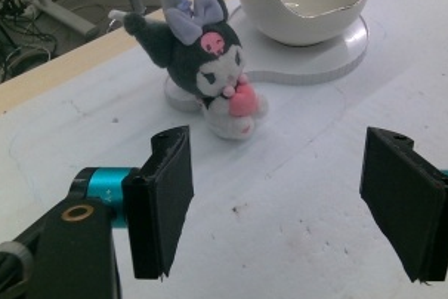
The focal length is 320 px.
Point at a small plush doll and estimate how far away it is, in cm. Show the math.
Pixel: (191, 43)
Endpoints: (173, 8), (235, 137)
Span in pixels = sqrt((235 - 173)^2 + (137 - 8)^2) = 143 px
Actual span ≈ 11.3 cm
Depth = focal length * actual span / span in pixels = 320 * 11.3 / 143 = 25.3 cm
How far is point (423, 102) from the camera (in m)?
0.318
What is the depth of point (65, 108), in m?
0.331
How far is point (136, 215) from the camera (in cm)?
7.3
